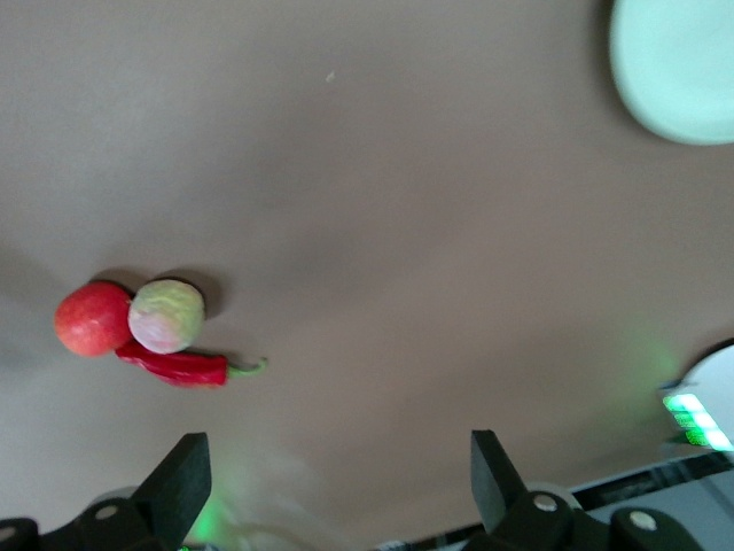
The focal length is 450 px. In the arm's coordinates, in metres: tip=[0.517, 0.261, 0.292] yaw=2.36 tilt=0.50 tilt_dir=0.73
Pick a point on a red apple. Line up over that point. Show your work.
Red apple: pixel (90, 320)
Going straight down, the gripper lands at: (363, 154)
Offset right in the picture ≈ -0.276 m
Offset up in the picture ≈ -0.149 m
Picture right, in the arm's axes = (cos(yaw), sin(yaw)) = (cos(2.36), sin(2.36)) = (-0.710, 0.704)
Picture up, in the arm's axes = (-sin(yaw), cos(yaw)) = (-0.704, -0.710)
Move = offset right * picture right + offset up * picture up = -0.276 * (-0.710, 0.704) + (-0.149) * (-0.704, -0.710) = (0.301, -0.089) m
Target = tip + move = (0.517, 0.261) + (0.301, -0.089) = (0.818, 0.172) m
Distance to move = sqrt(0.301^2 + (-0.089)^2) = 0.314 m
Already lined up (within 0.02 m)? 0.314 >= 0.02, so no
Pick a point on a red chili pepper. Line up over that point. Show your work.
Red chili pepper: pixel (179, 367)
Going straight down, the gripper lands at: (363, 154)
Offset right in the picture ≈ -0.227 m
Offset up in the picture ≈ -0.258 m
Picture right, in the arm's axes = (cos(yaw), sin(yaw)) = (cos(2.36), sin(2.36)) = (-0.710, 0.704)
Picture up, in the arm's axes = (-sin(yaw), cos(yaw)) = (-0.704, -0.710)
Move = offset right * picture right + offset up * picture up = -0.227 * (-0.710, 0.704) + (-0.258) * (-0.704, -0.710) = (0.343, 0.023) m
Target = tip + move = (0.517, 0.261) + (0.343, 0.023) = (0.860, 0.284) m
Distance to move = sqrt(0.343^2 + 0.023^2) = 0.344 m
Already lined up (within 0.02 m)? 0.344 >= 0.02, so no
